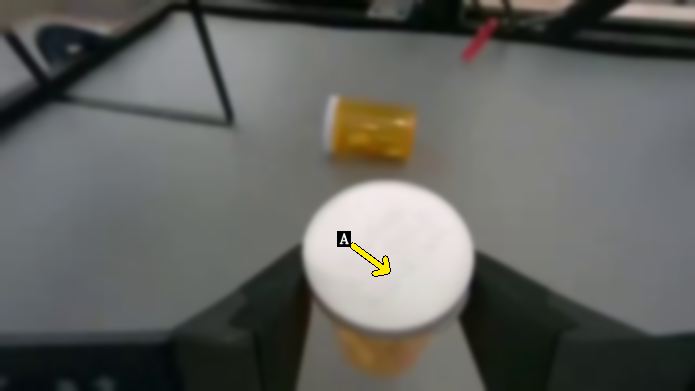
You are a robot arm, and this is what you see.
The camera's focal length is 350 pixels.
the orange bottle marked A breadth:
0.04 meters
